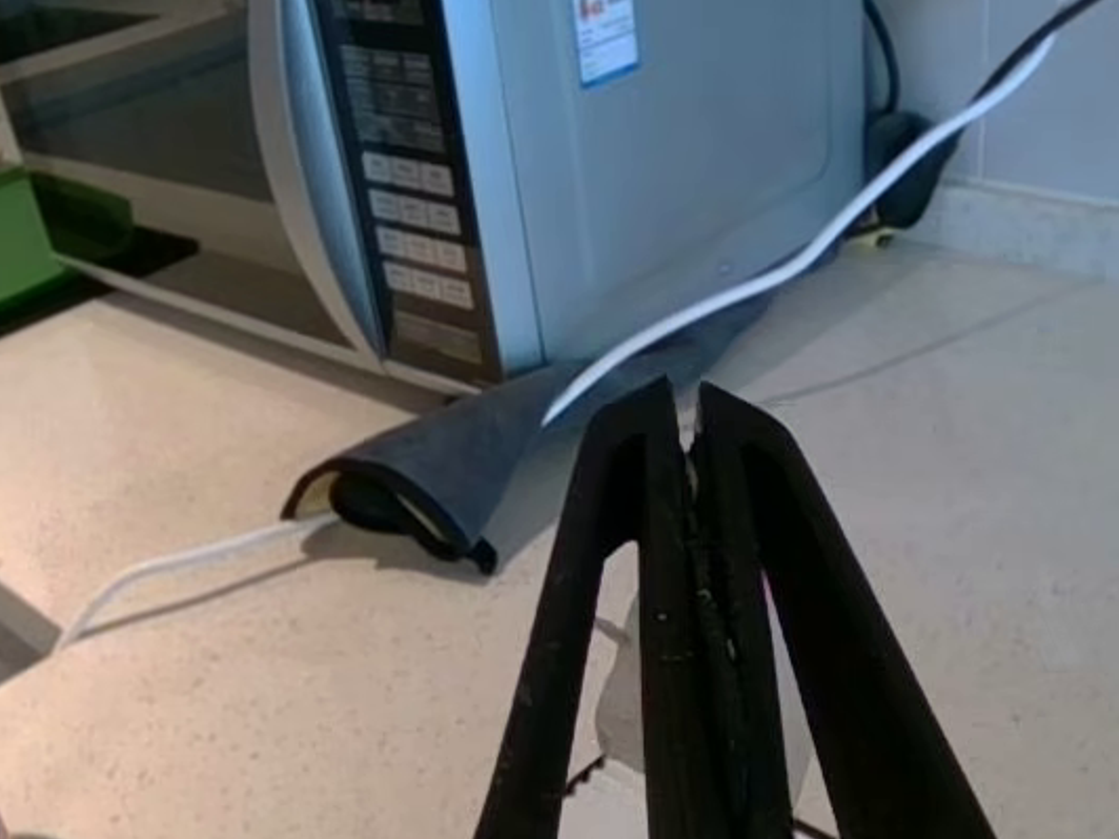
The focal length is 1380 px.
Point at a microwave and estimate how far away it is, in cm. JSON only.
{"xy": [430, 43], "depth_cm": 59.8}
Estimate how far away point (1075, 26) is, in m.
0.735
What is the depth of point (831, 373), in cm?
73.6
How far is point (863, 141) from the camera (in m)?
0.819
